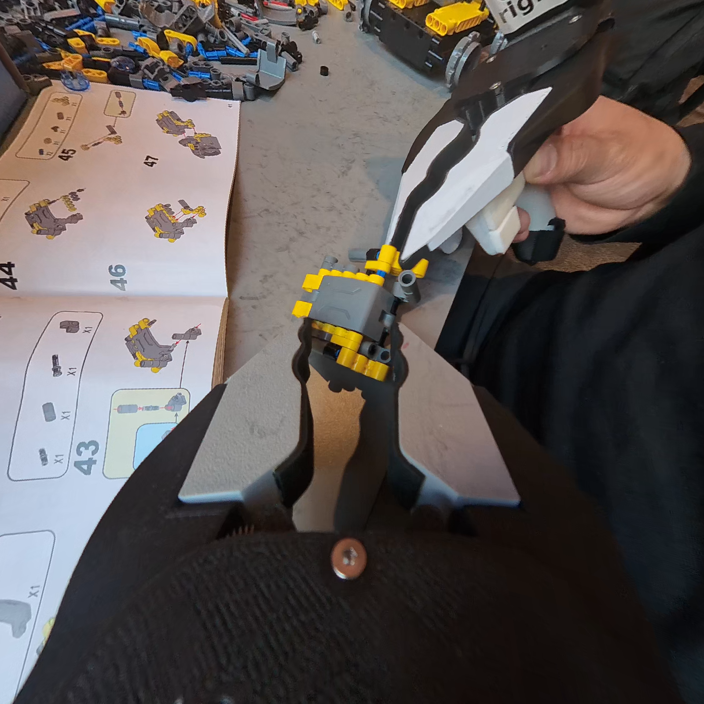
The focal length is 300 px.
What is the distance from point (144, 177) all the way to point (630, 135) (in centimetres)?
28.3

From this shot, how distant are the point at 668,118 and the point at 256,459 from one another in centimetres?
131.2

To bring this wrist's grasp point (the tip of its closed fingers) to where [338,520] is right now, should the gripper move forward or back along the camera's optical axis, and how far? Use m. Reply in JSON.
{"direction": "back", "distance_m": 0.022}

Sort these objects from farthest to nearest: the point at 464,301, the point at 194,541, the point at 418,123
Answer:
1. the point at 464,301
2. the point at 418,123
3. the point at 194,541

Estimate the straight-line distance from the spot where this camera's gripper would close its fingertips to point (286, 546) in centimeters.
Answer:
11.3

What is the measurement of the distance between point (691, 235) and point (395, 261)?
0.624 ft

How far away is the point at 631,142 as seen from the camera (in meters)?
0.17

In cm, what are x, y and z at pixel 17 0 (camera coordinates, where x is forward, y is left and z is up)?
(22.5, 25.5, 26.8)

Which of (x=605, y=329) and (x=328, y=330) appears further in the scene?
(x=605, y=329)

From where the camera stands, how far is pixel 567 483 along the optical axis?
0.218 ft

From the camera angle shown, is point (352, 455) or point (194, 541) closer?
point (194, 541)

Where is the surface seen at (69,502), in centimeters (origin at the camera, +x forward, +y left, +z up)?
(11.1, 10.6, -5.6)

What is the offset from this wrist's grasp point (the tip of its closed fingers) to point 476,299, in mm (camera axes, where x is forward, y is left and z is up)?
(163, -133, 42)

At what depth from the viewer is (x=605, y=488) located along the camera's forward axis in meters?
0.16

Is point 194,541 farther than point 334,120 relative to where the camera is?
No

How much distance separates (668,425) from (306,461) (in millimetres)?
185

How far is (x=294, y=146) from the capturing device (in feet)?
0.73

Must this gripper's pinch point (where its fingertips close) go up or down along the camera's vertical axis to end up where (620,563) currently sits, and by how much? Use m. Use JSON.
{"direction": "down", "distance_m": 0.053}

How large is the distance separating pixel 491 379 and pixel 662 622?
0.16 m

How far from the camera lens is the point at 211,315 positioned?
0.479 feet

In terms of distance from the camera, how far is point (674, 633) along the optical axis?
137 millimetres

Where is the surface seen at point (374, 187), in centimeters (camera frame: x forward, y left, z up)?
(21.8, -1.7, 12.2)

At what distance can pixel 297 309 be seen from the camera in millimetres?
159

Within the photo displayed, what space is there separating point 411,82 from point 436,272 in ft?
0.73

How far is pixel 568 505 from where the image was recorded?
61 mm

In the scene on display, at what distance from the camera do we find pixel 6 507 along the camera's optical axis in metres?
0.11

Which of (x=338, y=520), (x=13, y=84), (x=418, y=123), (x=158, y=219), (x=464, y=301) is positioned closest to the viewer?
(x=338, y=520)
